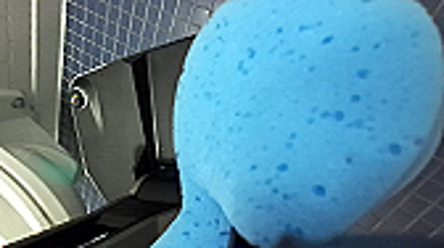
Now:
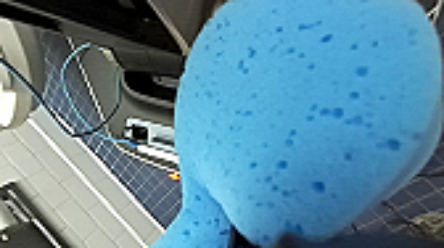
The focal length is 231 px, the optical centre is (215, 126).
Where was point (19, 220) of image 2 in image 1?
out of view
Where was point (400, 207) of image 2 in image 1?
out of view
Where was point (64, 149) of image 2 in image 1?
out of view
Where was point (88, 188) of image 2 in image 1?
out of view
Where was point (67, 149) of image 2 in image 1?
out of view
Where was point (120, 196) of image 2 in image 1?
out of view
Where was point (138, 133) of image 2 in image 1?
out of view
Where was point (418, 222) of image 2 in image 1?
out of view
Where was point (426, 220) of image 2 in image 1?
out of view
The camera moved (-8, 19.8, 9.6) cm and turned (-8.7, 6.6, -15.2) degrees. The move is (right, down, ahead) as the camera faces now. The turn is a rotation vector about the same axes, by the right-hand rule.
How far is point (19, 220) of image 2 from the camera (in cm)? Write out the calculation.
In image 1: out of view, so can't triangulate
Depth by eye: about 77.4 cm
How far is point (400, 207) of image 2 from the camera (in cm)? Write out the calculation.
In image 1: out of view, so can't triangulate
Depth by eye: about 60.8 cm
